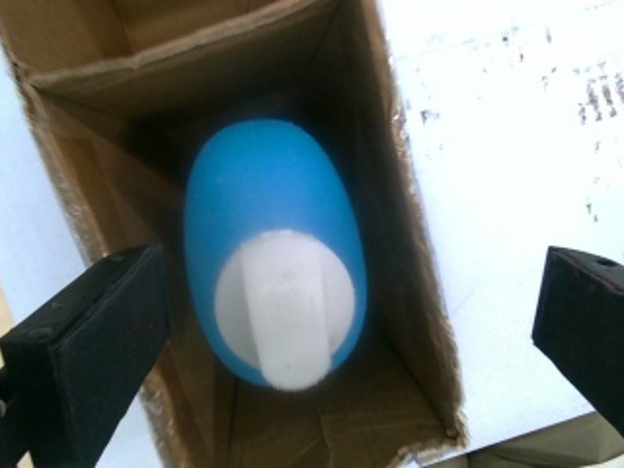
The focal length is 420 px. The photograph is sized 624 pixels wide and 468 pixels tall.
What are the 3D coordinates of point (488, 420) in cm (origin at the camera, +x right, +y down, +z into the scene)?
(13.6, 14.4, 32.6)

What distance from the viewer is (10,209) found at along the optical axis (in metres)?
0.280

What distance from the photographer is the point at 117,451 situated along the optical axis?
0.299 meters

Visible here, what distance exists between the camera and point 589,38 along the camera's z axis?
30.2 cm

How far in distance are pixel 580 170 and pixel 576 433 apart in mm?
305

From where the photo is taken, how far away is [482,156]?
0.303 m

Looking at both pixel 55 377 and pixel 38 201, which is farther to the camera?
pixel 38 201

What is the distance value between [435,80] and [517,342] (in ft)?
0.671

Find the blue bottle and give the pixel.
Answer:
(275, 254)

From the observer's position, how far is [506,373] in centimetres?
32.4

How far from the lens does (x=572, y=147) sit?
0.312m

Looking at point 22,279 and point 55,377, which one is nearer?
point 55,377

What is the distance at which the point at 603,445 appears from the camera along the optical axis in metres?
0.443

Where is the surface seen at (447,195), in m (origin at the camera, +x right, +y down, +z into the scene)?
(0.097, -0.027, 0.303)

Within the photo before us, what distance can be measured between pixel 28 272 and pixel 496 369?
34.7 cm

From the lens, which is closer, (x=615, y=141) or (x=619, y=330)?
(x=619, y=330)

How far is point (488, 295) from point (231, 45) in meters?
0.258

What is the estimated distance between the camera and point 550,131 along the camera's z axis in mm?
307
